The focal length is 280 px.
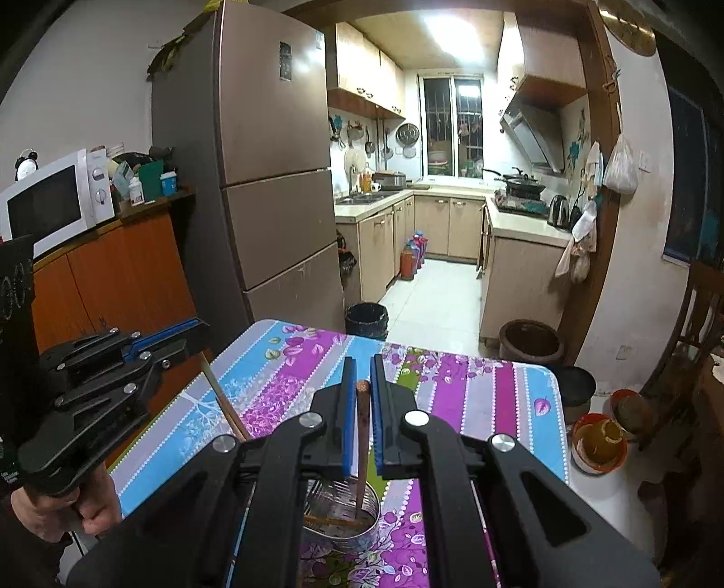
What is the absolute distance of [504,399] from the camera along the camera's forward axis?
0.458 m

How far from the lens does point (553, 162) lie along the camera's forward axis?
4.703 ft

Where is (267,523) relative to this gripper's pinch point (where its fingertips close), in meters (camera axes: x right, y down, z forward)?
(-0.021, 0.010, -0.088)

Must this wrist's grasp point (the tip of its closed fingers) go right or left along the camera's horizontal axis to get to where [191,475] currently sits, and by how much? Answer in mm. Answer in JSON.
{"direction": "left", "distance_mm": 46}

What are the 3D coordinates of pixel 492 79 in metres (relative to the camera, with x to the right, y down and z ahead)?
(1.488, -2.539, 2.178)

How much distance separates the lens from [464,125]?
2.699m

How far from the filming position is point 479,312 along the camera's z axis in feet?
6.812

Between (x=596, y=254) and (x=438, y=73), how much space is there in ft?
9.441

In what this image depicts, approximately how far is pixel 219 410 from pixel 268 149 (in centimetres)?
78.9

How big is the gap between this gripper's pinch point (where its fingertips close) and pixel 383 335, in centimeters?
155.5

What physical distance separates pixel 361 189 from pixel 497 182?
1.565m

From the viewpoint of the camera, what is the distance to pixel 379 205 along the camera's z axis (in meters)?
1.962

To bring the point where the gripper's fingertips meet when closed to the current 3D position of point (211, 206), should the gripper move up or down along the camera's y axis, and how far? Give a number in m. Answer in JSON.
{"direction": "up", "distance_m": 0.340}

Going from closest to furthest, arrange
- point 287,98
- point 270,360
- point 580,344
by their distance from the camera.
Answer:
point 270,360 → point 287,98 → point 580,344

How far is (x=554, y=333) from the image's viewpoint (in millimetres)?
1276

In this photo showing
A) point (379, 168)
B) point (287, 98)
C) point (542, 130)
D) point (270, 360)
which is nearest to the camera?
point (270, 360)

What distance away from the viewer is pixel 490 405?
452mm

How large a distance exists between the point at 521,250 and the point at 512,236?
0.303 feet

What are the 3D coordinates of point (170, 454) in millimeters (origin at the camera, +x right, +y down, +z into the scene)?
(-356, 286, 358)

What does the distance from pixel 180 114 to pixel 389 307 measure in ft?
6.296

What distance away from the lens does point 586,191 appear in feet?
3.267

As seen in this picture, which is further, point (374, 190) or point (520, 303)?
point (374, 190)

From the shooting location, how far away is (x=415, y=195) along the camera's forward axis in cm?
281.8

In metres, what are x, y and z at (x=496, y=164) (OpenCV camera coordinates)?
(1.543, -1.560, 2.681)

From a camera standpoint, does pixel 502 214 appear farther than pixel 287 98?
Yes
